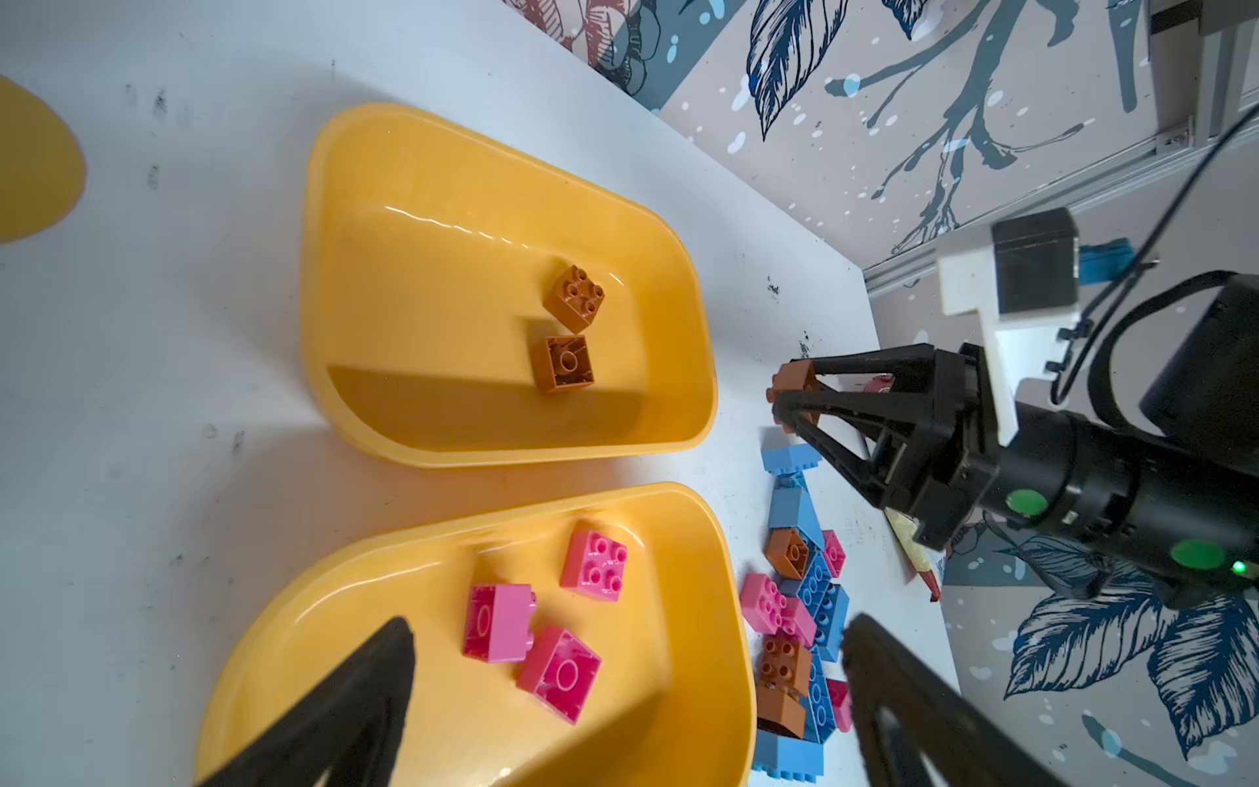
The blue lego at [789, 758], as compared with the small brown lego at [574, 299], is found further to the right in the image.
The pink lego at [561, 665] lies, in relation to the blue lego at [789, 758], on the left side of it in the image.
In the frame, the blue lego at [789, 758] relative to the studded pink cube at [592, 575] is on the right.
